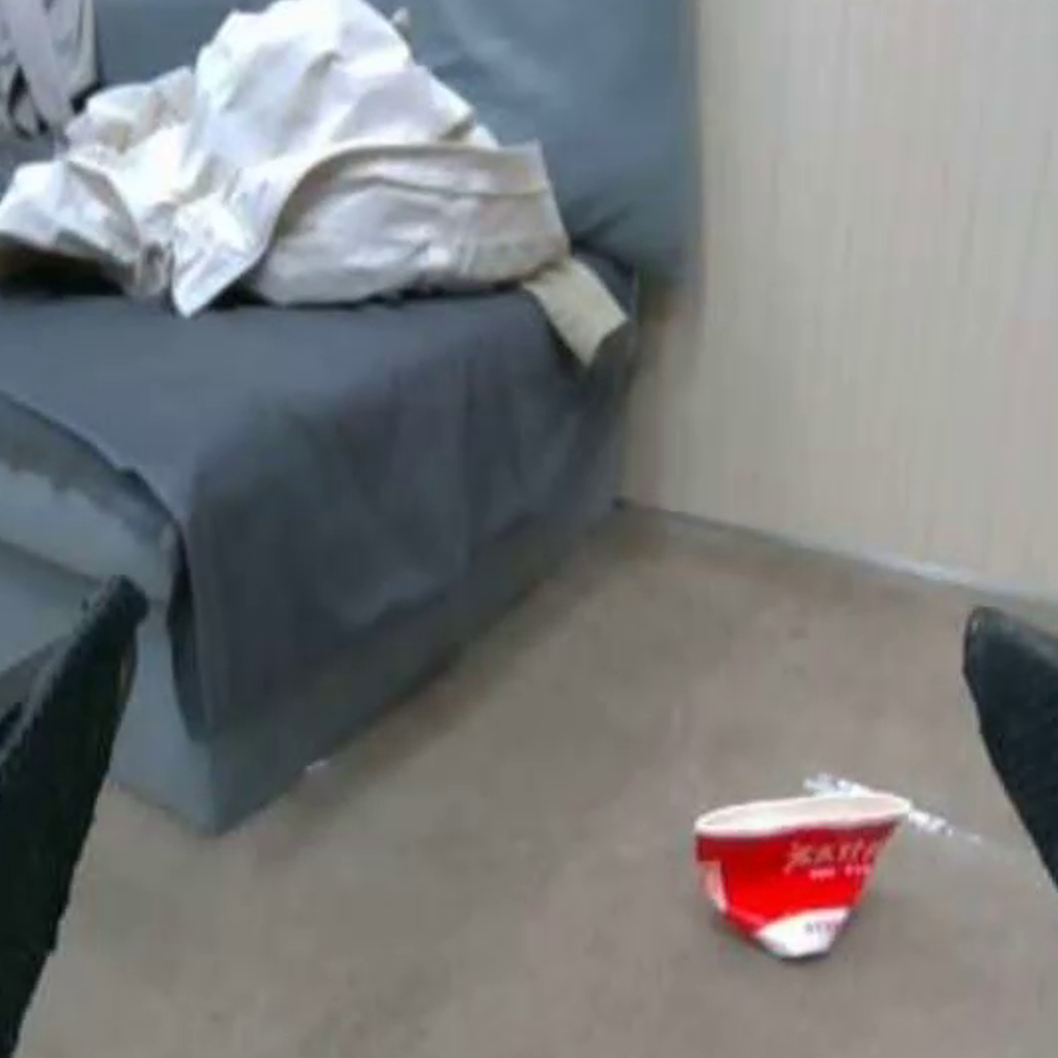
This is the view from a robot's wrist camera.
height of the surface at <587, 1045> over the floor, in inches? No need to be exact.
0in.

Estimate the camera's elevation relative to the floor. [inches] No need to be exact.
18in.

